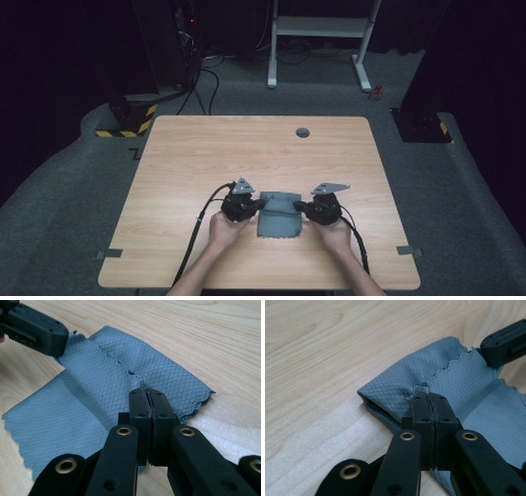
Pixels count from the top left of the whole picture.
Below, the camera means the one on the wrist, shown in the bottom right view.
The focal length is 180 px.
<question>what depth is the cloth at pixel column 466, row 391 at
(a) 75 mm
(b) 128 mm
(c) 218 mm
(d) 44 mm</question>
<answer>(b)</answer>
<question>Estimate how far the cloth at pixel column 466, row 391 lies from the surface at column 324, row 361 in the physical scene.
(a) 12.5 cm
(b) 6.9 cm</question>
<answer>(a)</answer>
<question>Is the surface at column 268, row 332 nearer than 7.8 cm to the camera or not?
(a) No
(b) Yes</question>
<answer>(a)</answer>
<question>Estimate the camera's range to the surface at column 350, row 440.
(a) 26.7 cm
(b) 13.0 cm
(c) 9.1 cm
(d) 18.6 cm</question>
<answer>(b)</answer>
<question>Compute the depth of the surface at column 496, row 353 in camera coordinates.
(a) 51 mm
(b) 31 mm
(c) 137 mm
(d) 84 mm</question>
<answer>(c)</answer>
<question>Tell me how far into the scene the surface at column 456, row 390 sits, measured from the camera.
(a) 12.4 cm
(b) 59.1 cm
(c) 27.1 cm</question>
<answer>(a)</answer>
